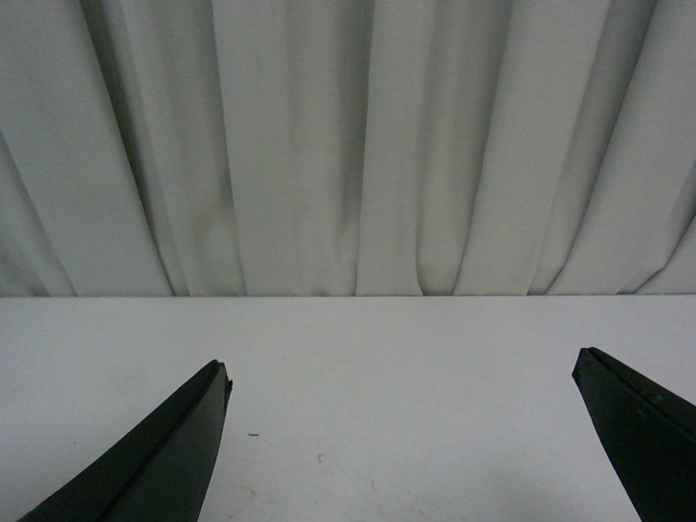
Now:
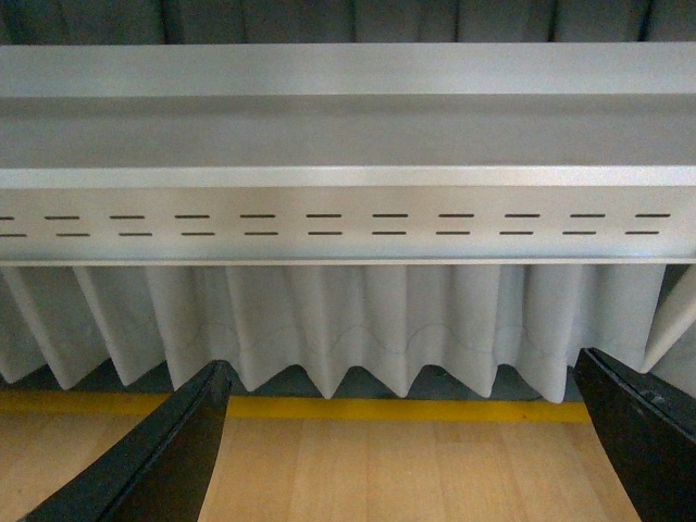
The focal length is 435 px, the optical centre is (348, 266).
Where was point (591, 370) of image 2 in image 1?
on the gripper
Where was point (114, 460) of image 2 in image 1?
on the gripper
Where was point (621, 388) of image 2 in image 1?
on the gripper
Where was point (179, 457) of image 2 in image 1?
on the gripper
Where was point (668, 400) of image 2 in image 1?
on the gripper
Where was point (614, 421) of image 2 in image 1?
on the gripper
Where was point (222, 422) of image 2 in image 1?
on the gripper
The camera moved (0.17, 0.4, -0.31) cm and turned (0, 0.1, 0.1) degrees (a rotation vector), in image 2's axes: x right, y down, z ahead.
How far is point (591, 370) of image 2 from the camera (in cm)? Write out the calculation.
In image 1: it moves with the camera, so can't triangulate
Depth by eye ~ 9.3 cm
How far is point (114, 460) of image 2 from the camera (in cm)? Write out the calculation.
In image 1: it moves with the camera, so can't triangulate
Depth by eye ~ 6.8 cm
